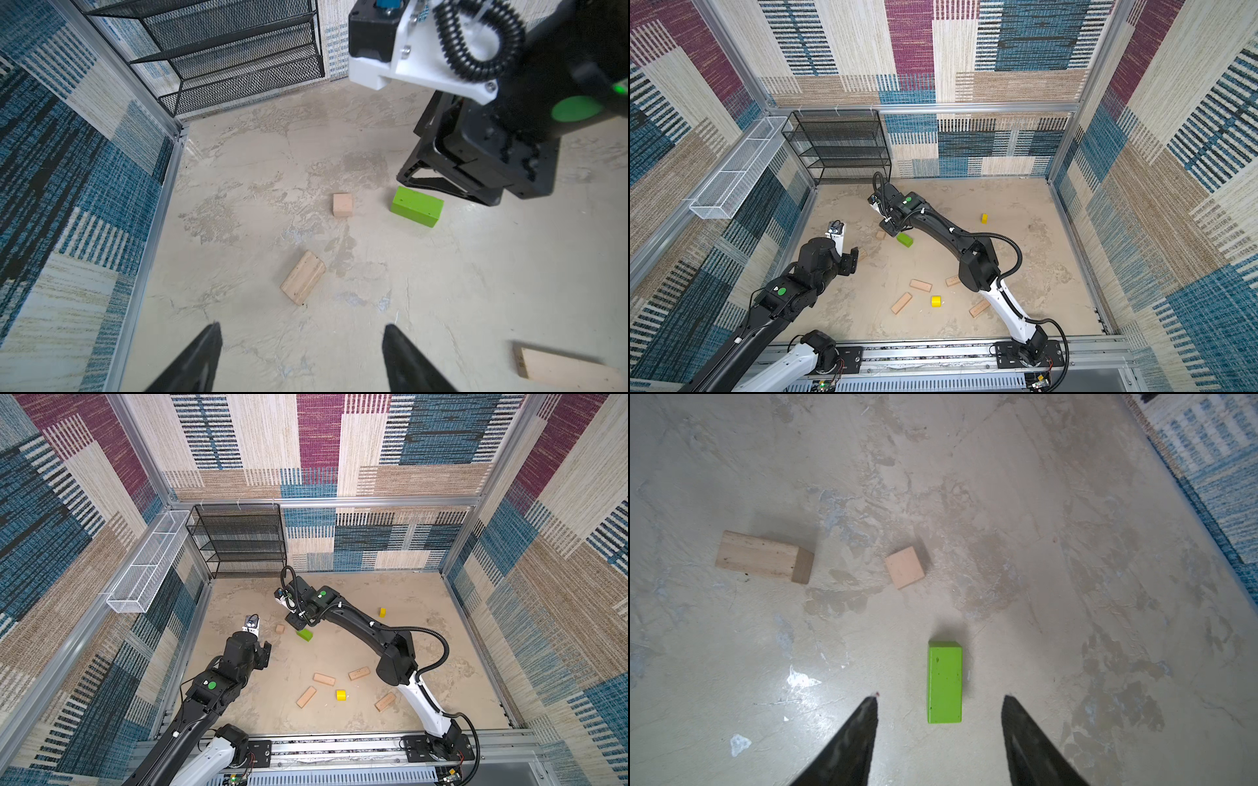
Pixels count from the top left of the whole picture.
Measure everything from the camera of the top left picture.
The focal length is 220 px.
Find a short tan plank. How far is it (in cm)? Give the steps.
Location: (302, 278)
Edge pixels: (291, 270), (314, 285)
Span in the image = √((314 − 291)² + (285 − 270)²) = 27 px
Physical span ≈ 3.4 cm
Distance from the camera = focal length × physical span ÷ span in the image = 220 × 3.4 ÷ 27 = 27.7 cm
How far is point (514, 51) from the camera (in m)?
0.109
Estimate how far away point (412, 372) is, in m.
0.067
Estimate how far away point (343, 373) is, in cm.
25.1
